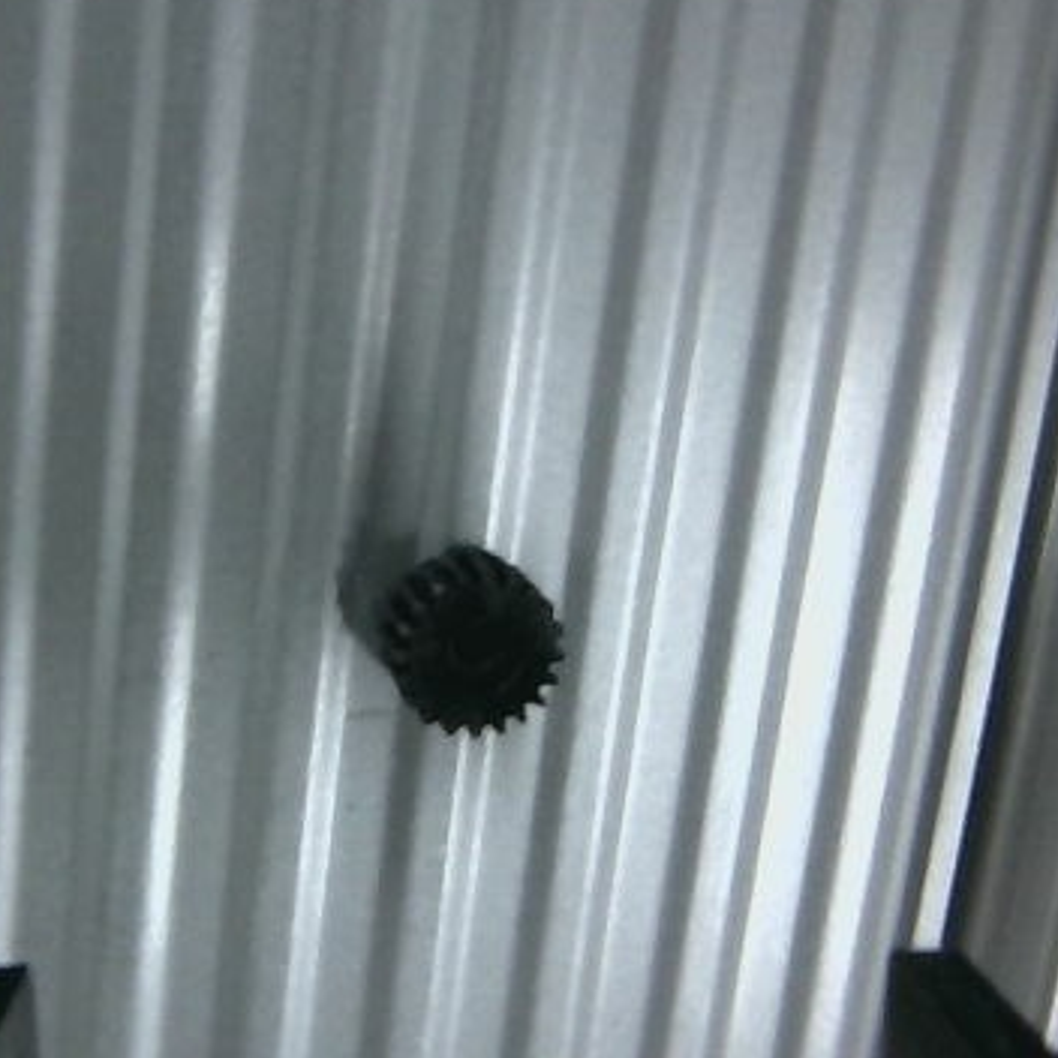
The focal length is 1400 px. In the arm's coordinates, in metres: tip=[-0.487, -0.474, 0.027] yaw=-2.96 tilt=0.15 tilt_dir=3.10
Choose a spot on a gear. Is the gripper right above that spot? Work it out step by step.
Gear: pixel (467, 632)
Where the gripper would land: (406, 883)
Gap right in the picture ≈ 0.006 m
Gap up in the picture ≈ 0.038 m
Picture right, in the arm's axes = (cos(yaw), sin(yaw)) = (cos(-2.96), sin(-2.96)) = (-0.984, -0.181)
Picture up, in the arm's axes = (-sin(yaw), cos(yaw)) = (0.181, -0.984)
Move = gap right × picture right + gap up × picture up = 0.006 × (-0.984, -0.181) + 0.038 × (0.181, -0.984) = (0.001, -0.038) m
Target = tip + move = (-0.487, -0.474) + (0.001, -0.038) = (-0.486, -0.512) m
Length of the move = √(0.001² + (-0.038)²) = 0.038 m
Lined up (within 0.02 m)? 0.038 ≥ 0.02, so no
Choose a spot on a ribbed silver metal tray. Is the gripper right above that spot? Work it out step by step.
Ribbed silver metal tray: pixel (97, 205)
Where the gripper would land: (406, 883)
Gap right in the picture ≈ -0.036 m
Gap up in the picture ≈ 0.090 m
Picture right, in the arm's axes = (cos(yaw), sin(yaw)) = (cos(-2.96), sin(-2.96)) = (-0.984, -0.181)
Picture up, in the arm's axes = (-sin(yaw), cos(yaw)) = (0.181, -0.984)
Move = gap right × picture right + gap up × picture up = -0.036 × (-0.984, -0.181) + 0.090 × (0.181, -0.984) = (0.052, -0.082) m
Target = tip + move = (-0.487, -0.474) + (0.052, -0.082) = (-0.435, -0.556) m
Length of the move = √(0.052² + (-0.082)²) = 0.097 m
Lined up (within 0.02 m)? 0.097 ≥ 0.02, so no
